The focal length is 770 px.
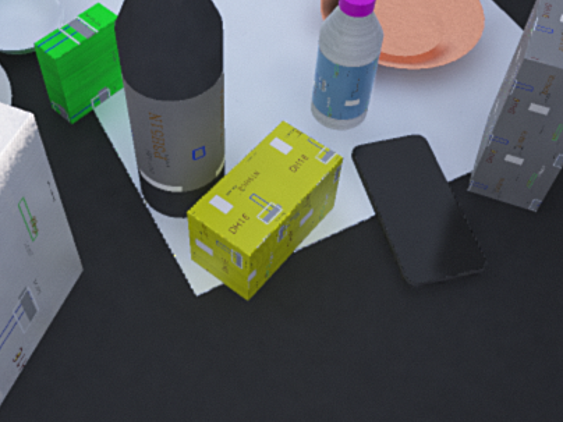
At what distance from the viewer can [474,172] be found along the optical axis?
0.687 metres

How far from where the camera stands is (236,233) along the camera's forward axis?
1.904ft

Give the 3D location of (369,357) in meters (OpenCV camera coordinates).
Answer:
(0.070, 0.116, 0.610)

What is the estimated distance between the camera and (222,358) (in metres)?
0.602

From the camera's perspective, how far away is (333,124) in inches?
28.88

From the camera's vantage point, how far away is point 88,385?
584mm

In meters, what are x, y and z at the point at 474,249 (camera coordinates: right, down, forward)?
(0.164, 0.033, 0.660)

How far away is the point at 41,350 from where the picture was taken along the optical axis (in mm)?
598

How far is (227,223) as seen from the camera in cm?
58.5

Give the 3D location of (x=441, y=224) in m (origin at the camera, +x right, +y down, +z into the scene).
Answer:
(0.138, 0.012, 0.673)

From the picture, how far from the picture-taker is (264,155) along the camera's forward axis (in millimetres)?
624

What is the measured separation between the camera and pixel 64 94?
692 millimetres
